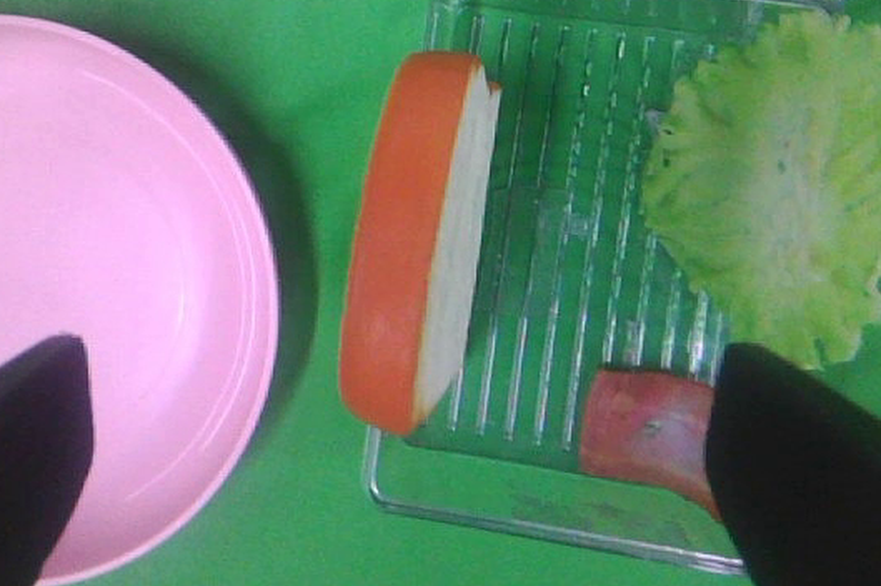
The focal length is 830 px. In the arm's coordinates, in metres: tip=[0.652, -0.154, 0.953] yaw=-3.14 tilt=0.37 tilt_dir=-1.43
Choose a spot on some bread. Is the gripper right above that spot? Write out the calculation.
Bread: pixel (422, 232)
Spot straight below the gripper: (415, 319)
Offset right in the picture ~ 0.001 m
Offset up in the picture ~ 0.020 m
Picture right, in the arm's axes = (cos(yaw), sin(yaw)) = (cos(-3.14), sin(-3.14)) = (-1.000, -0.002)
Picture up, in the arm's axes = (-sin(yaw), cos(yaw)) = (0.002, -1.000)
Move = offset right * picture right + offset up * picture up = 0.001 * (-1.000, -0.002) + 0.020 * (0.002, -1.000) = (-0.001, -0.020) m
Goal = tip + move = (0.652, -0.154) + (-0.001, -0.020) = (0.651, -0.174) m
Distance to move = sqrt((-0.001)**2 + (-0.020)**2) = 0.02002 m
Lined up (within 0.02 m)? 0.02002 >= 0.02, so no
